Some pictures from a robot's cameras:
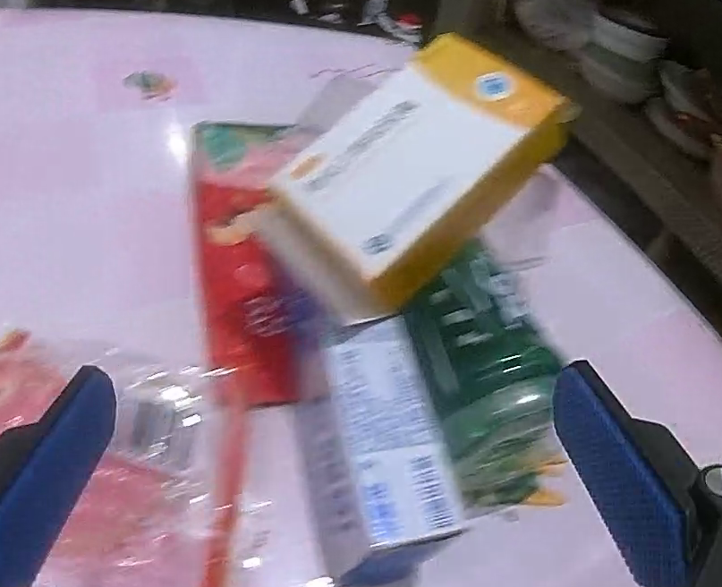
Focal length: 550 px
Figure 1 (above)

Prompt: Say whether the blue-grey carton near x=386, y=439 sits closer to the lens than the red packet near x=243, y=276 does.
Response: yes

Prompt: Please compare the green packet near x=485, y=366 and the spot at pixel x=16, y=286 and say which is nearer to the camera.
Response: the green packet near x=485, y=366

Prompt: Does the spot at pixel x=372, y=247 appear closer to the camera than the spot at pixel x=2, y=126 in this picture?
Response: yes

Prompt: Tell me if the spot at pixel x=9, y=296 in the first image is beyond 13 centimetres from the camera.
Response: yes

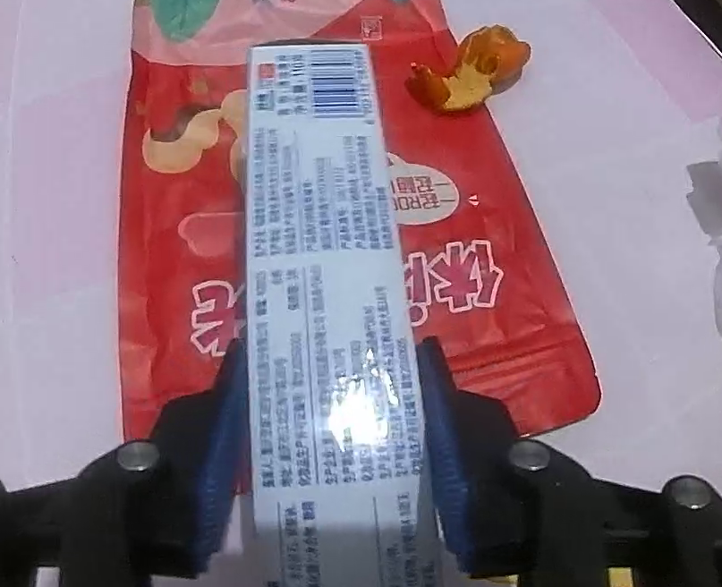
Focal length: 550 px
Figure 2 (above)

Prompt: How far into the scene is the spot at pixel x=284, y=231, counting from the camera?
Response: 11.8 centimetres

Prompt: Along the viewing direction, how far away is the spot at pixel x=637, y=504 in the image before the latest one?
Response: 7.8 centimetres

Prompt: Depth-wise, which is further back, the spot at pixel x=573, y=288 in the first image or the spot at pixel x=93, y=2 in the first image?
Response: the spot at pixel x=93, y=2 in the first image

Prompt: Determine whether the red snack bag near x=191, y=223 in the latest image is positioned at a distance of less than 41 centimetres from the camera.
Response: yes

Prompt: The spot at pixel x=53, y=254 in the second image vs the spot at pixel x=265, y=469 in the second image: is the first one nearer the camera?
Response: no

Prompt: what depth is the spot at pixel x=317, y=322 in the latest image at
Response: 11.0 centimetres

